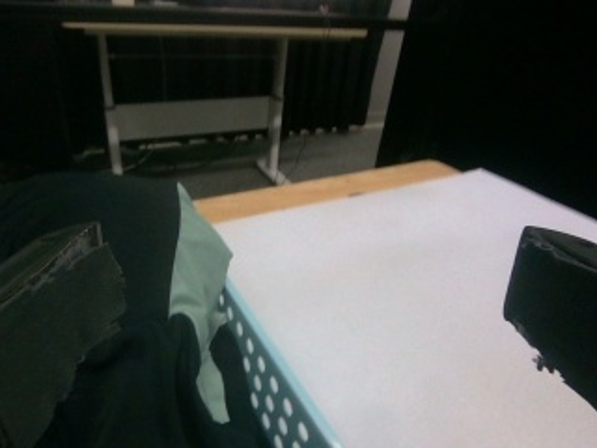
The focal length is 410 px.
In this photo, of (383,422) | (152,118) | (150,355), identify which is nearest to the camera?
(150,355)

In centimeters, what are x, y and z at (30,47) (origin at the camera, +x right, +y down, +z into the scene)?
(-92.7, -61.1, 132.9)

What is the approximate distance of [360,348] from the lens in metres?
0.34

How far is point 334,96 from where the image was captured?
8.636 ft

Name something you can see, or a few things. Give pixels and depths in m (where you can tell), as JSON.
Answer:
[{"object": "pale green garment", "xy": [198, 271], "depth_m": 0.222}, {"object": "black garment", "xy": [107, 243]}]

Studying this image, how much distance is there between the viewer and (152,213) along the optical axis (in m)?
0.22

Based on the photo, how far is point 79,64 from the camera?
1.74m

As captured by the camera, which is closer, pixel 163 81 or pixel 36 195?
pixel 36 195

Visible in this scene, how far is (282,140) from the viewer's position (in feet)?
8.27

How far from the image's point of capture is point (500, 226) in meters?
0.56

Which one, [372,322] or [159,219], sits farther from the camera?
[372,322]

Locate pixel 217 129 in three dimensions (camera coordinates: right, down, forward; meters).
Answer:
(-0.389, -0.448, 1.908)

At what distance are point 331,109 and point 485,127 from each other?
1.41 meters

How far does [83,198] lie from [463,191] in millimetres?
573

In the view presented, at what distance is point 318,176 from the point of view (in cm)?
212.3

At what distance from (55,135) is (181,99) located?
669 mm

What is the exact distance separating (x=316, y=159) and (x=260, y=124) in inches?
17.59

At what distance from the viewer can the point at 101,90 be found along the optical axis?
152.4 cm
